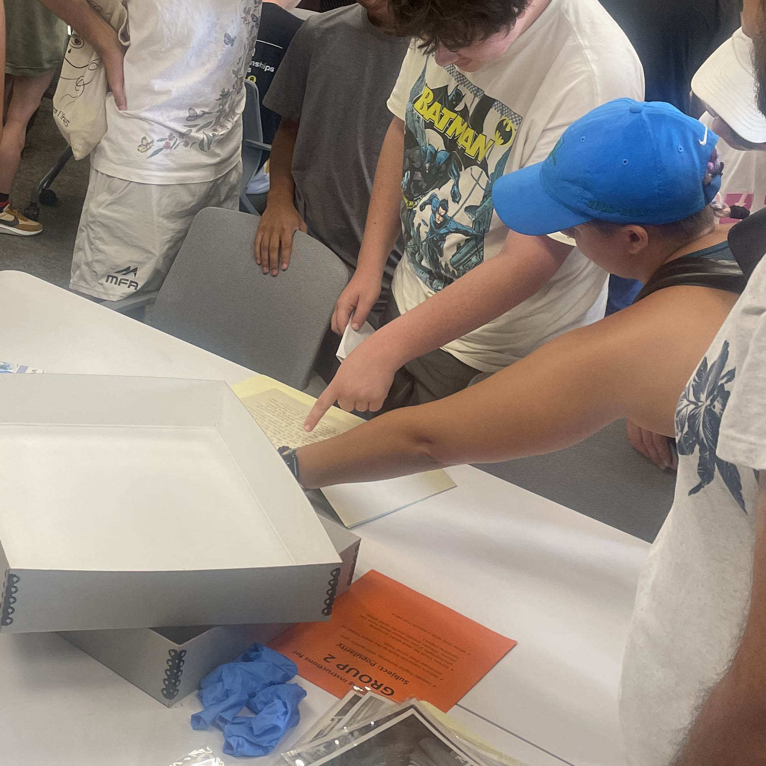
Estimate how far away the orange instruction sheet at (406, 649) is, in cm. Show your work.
Edges: (269, 643), (515, 642)
Physical size: about 25.5 cm
Apparent size = sqrt((515 - 269)^2 + (643 - 642)^2) = 246 px
Focal length: about 1090 px
Depth = focal length * physical size / apparent size = 1090 * 25.5 / 246 = 113.0 cm
